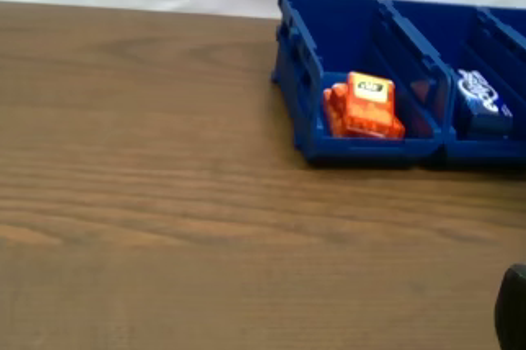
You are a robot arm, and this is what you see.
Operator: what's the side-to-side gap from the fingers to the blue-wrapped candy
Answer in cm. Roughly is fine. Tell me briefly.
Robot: It's 17 centimetres right.
